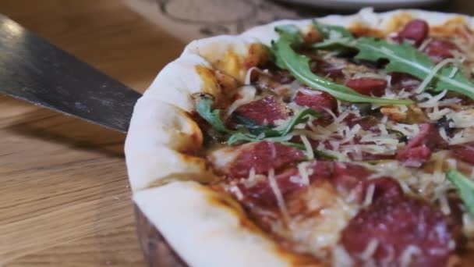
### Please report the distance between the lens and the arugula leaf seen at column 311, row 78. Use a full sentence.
By my estimate, the arugula leaf seen at column 311, row 78 is 19.1 inches from the camera.

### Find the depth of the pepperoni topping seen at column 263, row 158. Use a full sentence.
The camera is separated from the pepperoni topping seen at column 263, row 158 by 16.6 inches.

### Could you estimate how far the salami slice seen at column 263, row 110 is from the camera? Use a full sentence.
The salami slice seen at column 263, row 110 sits 18.4 inches from the camera.

